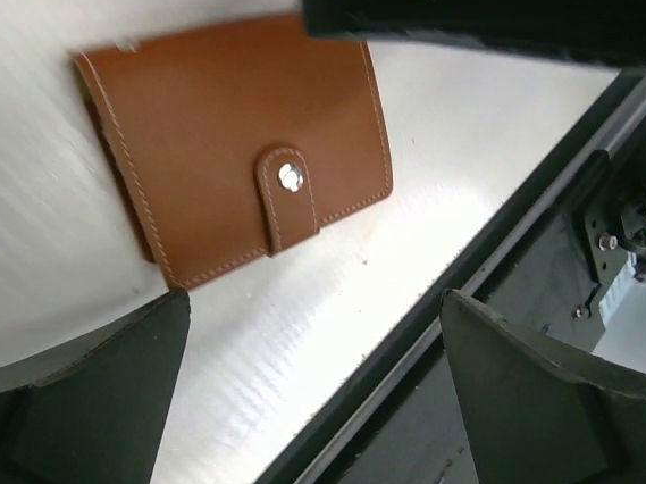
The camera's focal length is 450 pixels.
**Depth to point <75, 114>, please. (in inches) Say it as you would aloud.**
Five inches

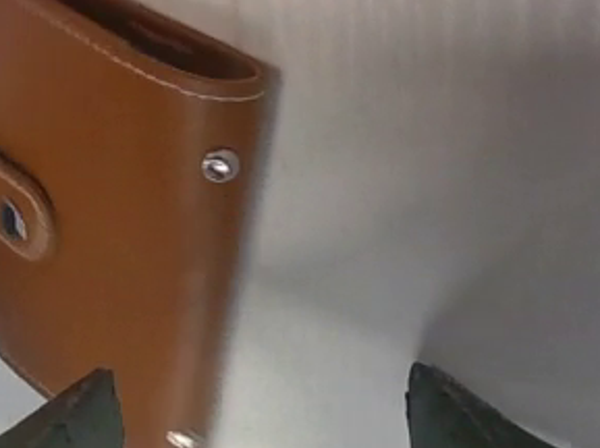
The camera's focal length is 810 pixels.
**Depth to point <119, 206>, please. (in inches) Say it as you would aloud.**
Seven inches

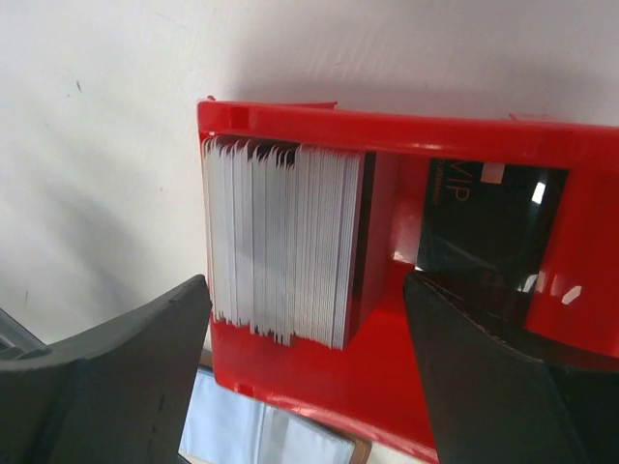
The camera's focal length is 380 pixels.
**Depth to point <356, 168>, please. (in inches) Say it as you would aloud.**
Five inches

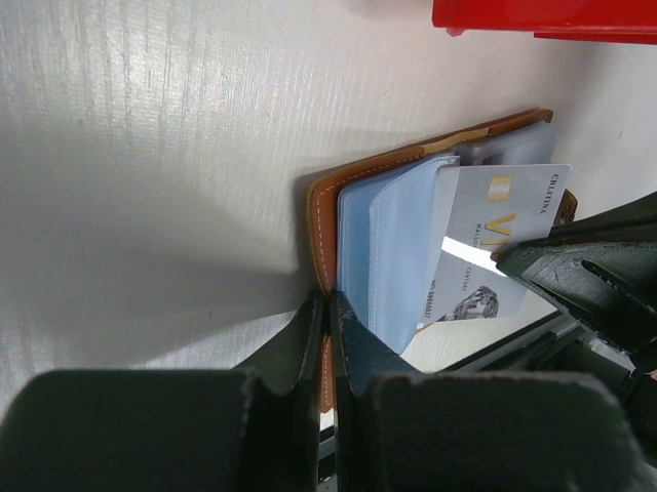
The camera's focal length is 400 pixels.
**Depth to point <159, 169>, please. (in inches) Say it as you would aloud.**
Four inches

